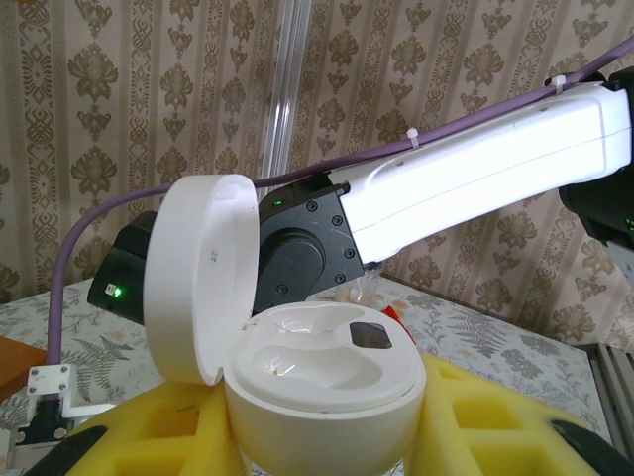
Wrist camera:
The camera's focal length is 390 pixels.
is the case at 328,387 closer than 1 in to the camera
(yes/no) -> no
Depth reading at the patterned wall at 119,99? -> approx. 21.9 in
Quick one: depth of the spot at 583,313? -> approx. 27.0 in
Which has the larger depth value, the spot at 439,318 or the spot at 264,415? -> the spot at 439,318
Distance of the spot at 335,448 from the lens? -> approx. 2.4 in
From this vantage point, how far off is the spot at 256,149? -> approx. 34.3 in
